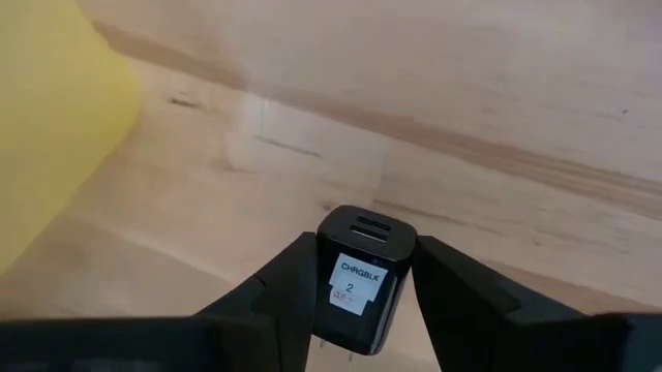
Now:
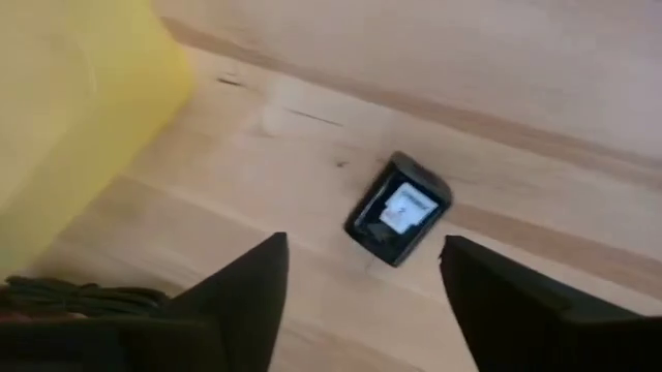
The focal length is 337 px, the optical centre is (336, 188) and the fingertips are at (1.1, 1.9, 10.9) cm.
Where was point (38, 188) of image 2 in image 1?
out of view
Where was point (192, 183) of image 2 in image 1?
[147, 225]
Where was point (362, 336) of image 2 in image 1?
out of view
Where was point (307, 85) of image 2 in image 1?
[281, 107]
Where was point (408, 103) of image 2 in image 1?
[410, 130]
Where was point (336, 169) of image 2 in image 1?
[320, 212]
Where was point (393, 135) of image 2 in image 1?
[391, 171]
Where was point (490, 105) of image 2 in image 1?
[519, 133]
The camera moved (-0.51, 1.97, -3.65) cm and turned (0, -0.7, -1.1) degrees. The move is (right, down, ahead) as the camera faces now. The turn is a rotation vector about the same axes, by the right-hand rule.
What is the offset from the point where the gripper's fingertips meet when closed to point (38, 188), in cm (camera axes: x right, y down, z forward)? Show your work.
Same point in image 1: out of view, so can't triangulate
Estimated depth ≈ 19.2 cm
Right of the camera ≈ -17.2 cm
Down from the camera ≈ 0.0 cm
Offset = (right, down, depth) - fingertips = (-17.2, 0.0, 19.2) - (1.1, 1.9, 10.9) = (-18.3, -1.9, 8.3) cm
If I closed now, would that point be between the fingertips? no
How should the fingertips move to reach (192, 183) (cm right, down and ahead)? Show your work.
Same point in image 1: (147, 225)
Lens distortion: small
With the camera's turn undone = (147, 225) rotated by (0, 0.7, 1.1) degrees = (152, 221)
Disparity in x = 152 - 192 = -40 px
Pixels from centre = 152 - 336 = -184 px
Depth = (focal length · move right - pixels from centre · move ahead) / disparity = (337 · (-0.51) - (-184) · (-3.65)) / (-40) = (-171.87 - 671.6) / (-40) = -843.47 / (-40) = 21.1 cm
Right of the camera = (x - centre x) · depth / focal length = (192 - 336) · 21.1 / 337 = -9.0 cm
Down from the camera = (y - centre y) · depth / focal length = (183 - 188) · 21.1 / 337 = -0.3 cm
Offset = (right, down, depth) - fingertips = (-9.0, -0.3, 21.1) - (1.1, 1.9, 10.9) = (-10.1, -2.2, 10.2) cm
If I closed now, would that point be between the fingertips? no
